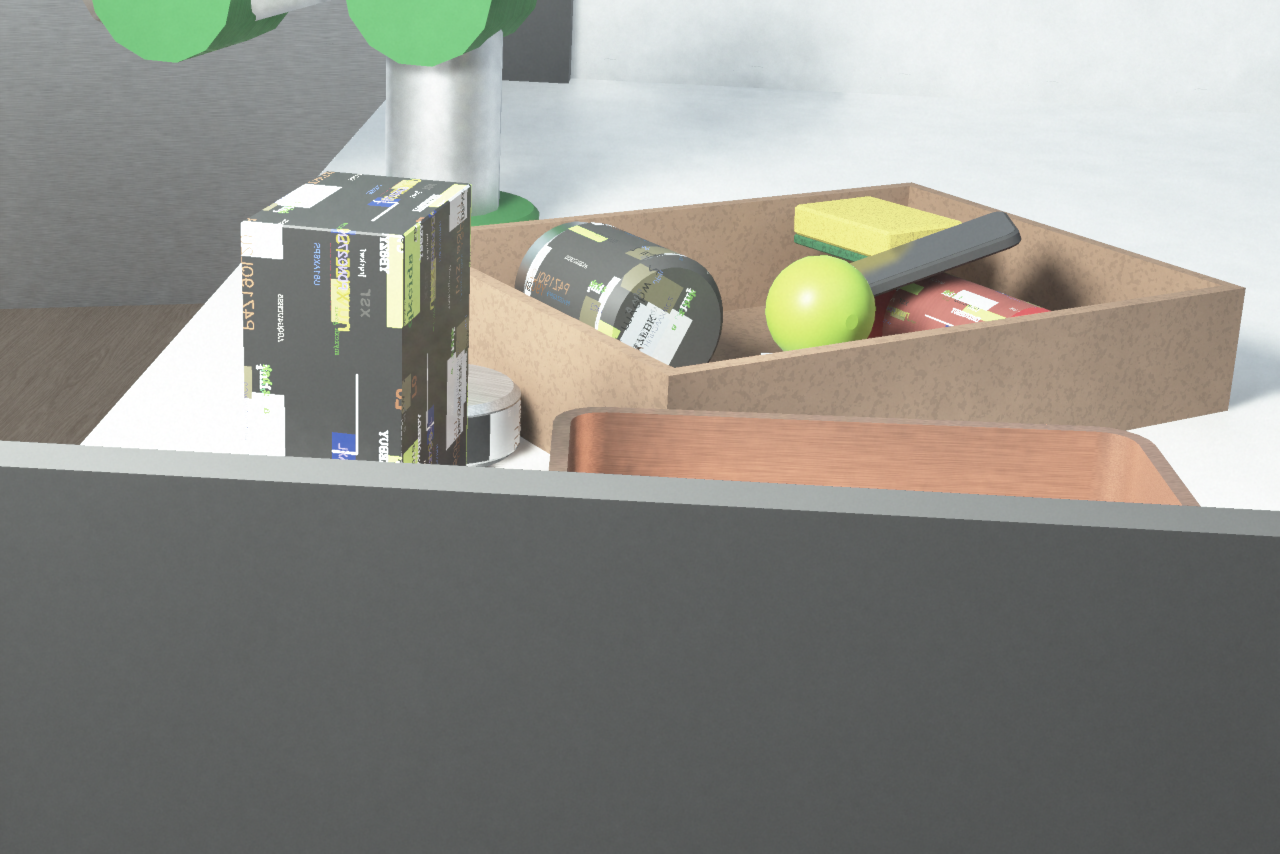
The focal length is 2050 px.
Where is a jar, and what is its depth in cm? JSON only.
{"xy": [627, 290], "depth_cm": 112.8}
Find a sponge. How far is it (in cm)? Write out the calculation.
Pixel: (862, 226)
Endpoints: (794, 236), (949, 218)
Size in pixels = √((949 - 794)² + (236 - 218)²) = 156 px
Real size ≈ 10.2 cm
Distance = focal length × real size / size in pixels = 2050 × 10.2 / 156 = 134.0 cm
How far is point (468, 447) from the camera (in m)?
1.046
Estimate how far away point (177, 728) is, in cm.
58.3
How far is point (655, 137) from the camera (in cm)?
192.0
